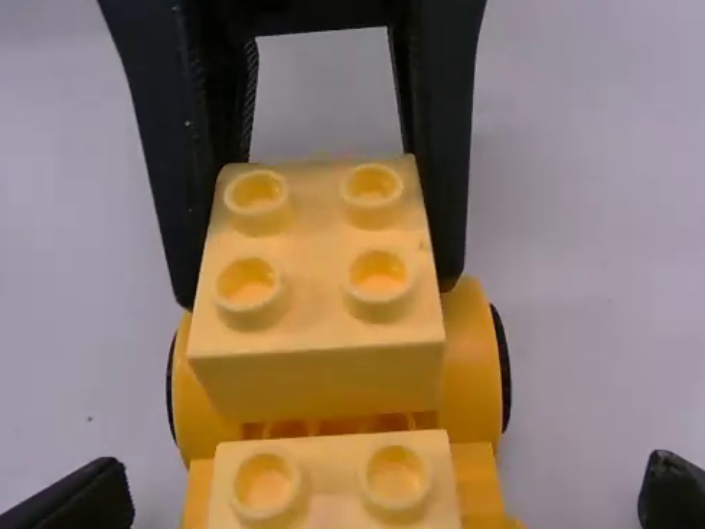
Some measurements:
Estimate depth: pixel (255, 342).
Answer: 0.074 m
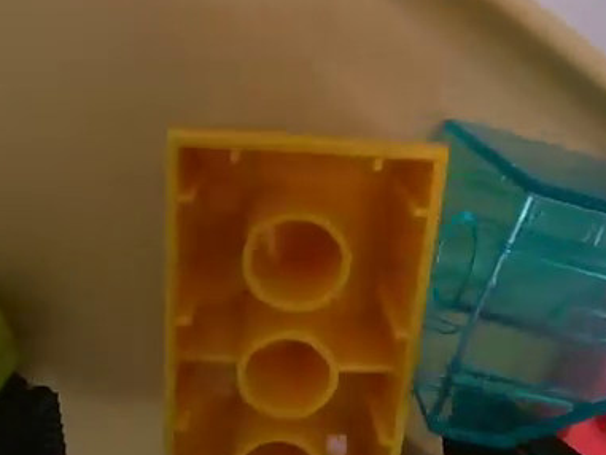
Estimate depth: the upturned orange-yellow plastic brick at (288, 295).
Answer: 0.074 m
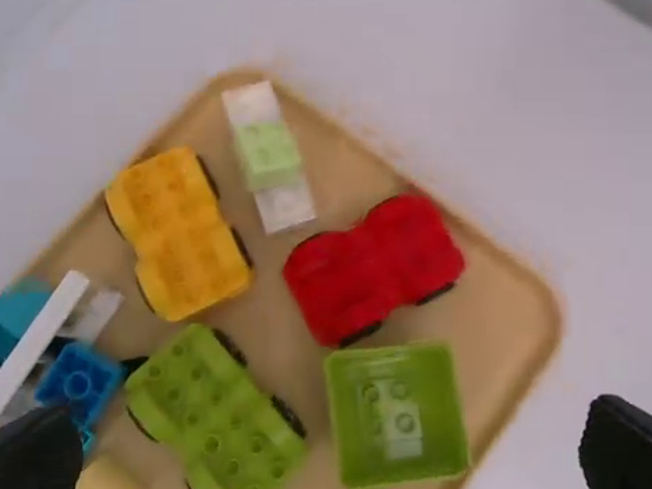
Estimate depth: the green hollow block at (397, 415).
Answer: 0.282 m
